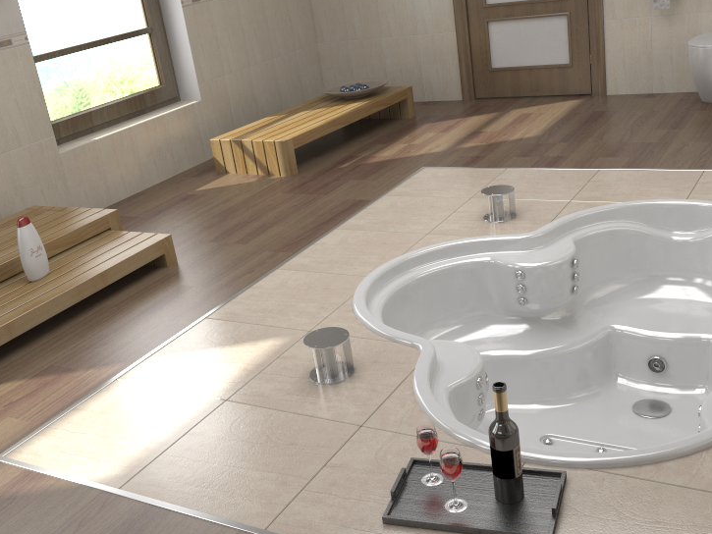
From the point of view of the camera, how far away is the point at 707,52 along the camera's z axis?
5.12 meters

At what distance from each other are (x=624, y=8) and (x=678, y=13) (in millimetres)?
340

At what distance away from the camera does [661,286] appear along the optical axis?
3.90 m

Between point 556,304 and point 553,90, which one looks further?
point 553,90

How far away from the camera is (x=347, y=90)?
6.09 meters

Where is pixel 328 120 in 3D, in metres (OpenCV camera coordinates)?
(-0.17, -0.93, 5.51)

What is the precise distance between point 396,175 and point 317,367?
2.34 meters

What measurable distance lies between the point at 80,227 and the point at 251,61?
2.62m

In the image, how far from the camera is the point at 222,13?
596cm

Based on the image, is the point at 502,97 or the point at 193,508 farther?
the point at 502,97

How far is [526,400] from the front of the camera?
367 cm

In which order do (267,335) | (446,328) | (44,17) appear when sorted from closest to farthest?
(267,335)
(446,328)
(44,17)

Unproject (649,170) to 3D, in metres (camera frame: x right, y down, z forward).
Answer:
(1.45, -0.48, 4.34)

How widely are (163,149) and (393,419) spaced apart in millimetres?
3529

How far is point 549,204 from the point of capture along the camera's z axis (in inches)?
160

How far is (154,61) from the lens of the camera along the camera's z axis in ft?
18.7

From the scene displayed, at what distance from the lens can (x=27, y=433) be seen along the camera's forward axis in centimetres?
275

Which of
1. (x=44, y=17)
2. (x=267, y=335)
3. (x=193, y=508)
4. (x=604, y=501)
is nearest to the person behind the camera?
(x=604, y=501)

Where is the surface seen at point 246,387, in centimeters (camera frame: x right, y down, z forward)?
(-36, 39, 283)

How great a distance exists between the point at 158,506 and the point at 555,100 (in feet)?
15.1

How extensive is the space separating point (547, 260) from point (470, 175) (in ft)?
4.02

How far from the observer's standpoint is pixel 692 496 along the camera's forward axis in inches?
80.1
